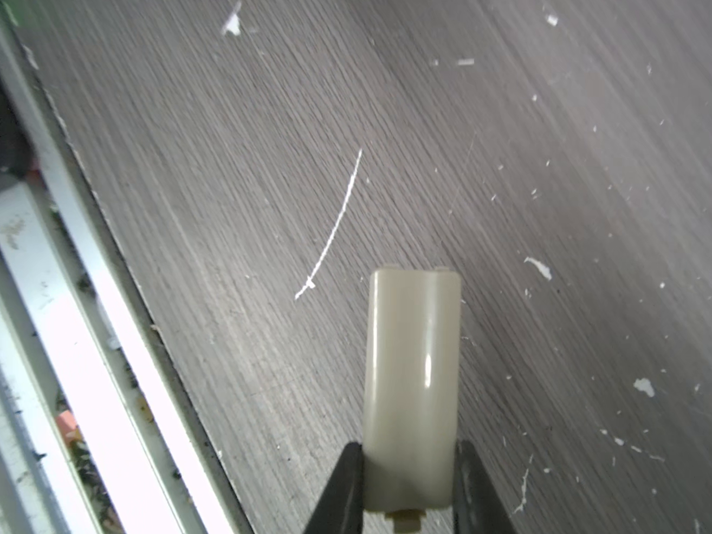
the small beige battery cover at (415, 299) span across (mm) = 23
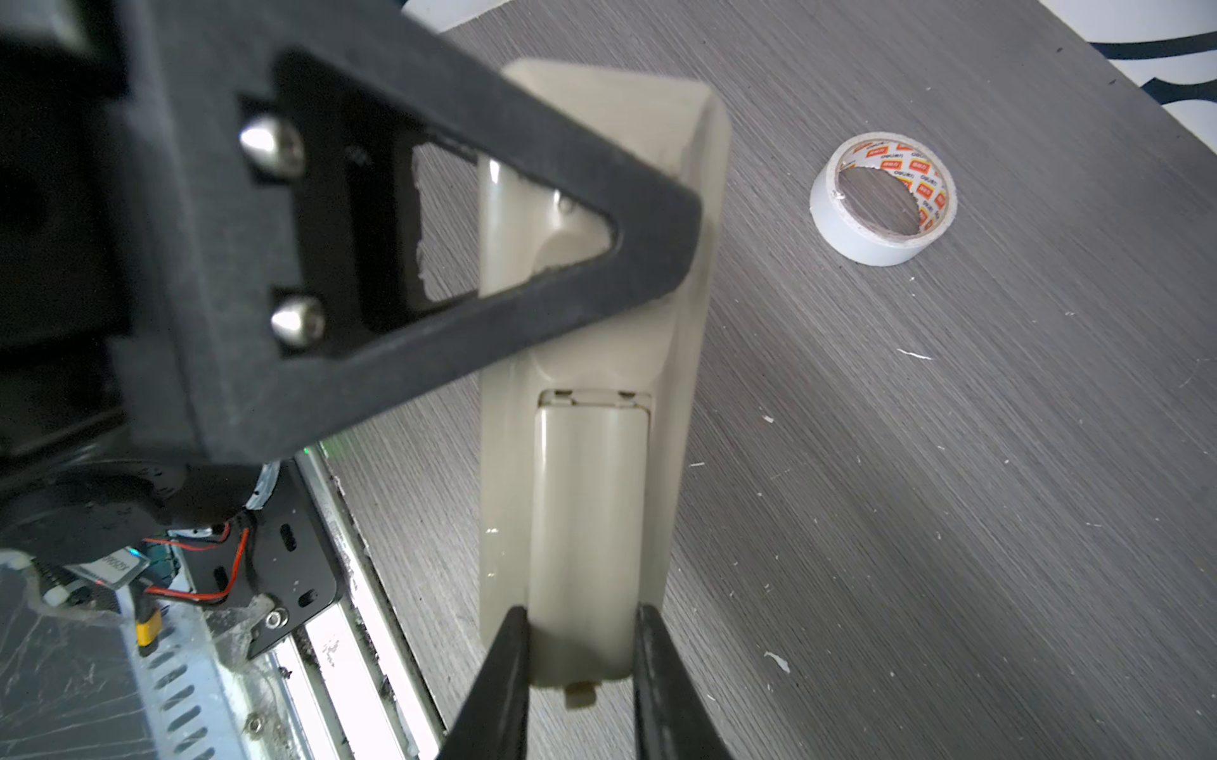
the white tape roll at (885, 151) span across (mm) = 89
